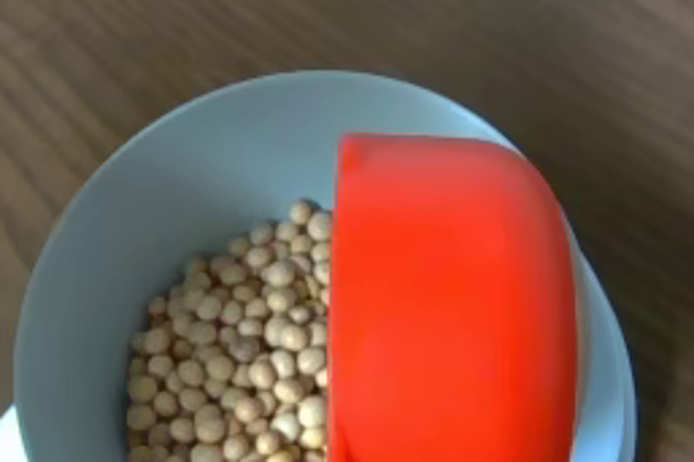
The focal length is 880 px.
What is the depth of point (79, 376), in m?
0.20
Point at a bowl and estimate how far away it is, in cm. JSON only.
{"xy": [233, 155], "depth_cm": 20.8}
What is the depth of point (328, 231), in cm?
22.5
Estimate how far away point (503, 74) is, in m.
0.28
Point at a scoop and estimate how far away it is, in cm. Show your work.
Pixel: (449, 287)
Endpoints: (330, 405), (573, 411)
Span in the image = √((573 − 330)² + (411 − 405)²) = 243 px
Real span ≈ 2.8 cm
Depth = focal length × real span ÷ span in the image = 880 × 2.8 ÷ 243 = 10.1 cm
